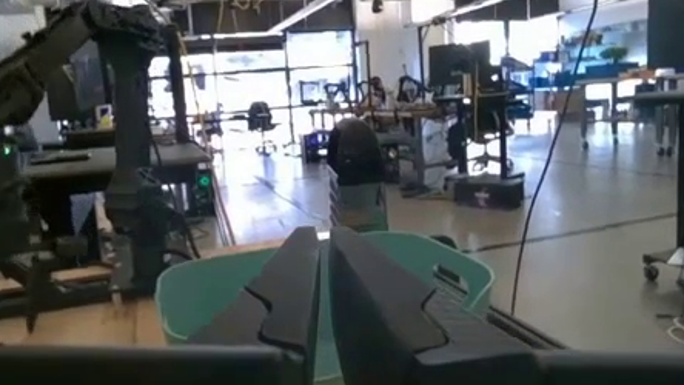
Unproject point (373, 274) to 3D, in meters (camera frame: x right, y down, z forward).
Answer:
(0.005, 0.013, 0.082)

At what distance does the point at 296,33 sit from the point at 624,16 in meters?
3.243

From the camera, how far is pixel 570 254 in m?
3.096

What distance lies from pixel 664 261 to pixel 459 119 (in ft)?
6.855

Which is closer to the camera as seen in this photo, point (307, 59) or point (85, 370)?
point (85, 370)

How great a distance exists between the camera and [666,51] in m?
2.451

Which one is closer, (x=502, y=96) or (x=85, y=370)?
(x=85, y=370)

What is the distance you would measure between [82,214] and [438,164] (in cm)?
367.7

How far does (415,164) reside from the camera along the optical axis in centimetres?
458.3

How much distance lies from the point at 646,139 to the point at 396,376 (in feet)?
20.899

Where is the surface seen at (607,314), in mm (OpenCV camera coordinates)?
(1160, 535, 2384)

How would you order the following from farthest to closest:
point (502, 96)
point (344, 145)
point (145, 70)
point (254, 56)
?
point (254, 56)
point (502, 96)
point (145, 70)
point (344, 145)

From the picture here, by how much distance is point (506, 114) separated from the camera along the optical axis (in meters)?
4.347

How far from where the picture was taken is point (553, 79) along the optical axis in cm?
526.5

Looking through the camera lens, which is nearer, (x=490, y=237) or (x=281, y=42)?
(x=490, y=237)

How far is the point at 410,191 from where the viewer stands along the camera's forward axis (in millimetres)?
4604

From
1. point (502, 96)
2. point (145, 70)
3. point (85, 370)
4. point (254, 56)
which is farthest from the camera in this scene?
point (254, 56)

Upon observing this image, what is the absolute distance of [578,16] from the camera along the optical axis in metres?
5.386

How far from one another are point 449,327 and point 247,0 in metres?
5.462

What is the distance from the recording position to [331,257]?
0.095 m

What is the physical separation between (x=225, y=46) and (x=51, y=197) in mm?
4220

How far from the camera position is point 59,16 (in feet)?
1.869

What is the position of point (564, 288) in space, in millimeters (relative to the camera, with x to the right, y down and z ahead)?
(1092, 473, 2654)
